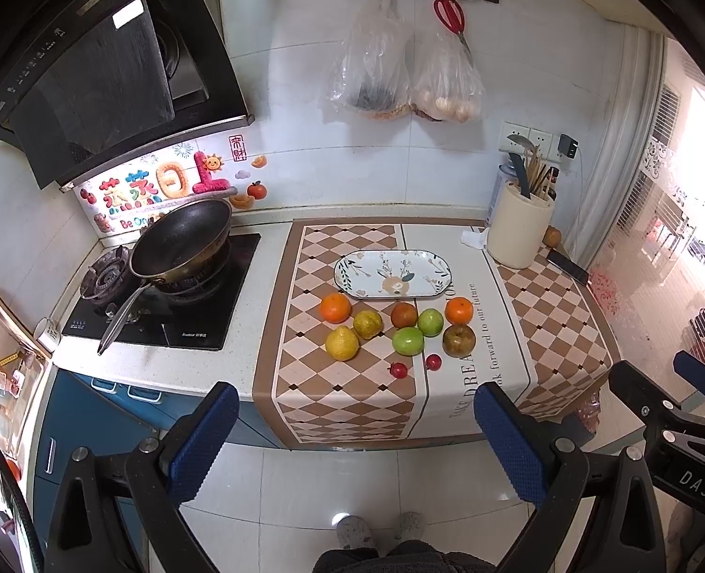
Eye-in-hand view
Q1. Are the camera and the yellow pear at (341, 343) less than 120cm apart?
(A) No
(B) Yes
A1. (B)

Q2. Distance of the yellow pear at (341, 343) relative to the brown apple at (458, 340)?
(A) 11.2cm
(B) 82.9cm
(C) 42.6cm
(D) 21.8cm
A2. (D)

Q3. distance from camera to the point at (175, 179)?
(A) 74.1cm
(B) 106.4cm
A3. (A)

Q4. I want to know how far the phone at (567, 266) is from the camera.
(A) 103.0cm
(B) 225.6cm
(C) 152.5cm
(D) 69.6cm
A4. (D)

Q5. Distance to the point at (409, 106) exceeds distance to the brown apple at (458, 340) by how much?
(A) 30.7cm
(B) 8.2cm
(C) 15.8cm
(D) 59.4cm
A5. (B)

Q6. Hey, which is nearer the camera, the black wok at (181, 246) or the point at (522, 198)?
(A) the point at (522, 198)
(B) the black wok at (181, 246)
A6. (A)

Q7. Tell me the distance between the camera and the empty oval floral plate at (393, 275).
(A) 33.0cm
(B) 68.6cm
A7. (B)

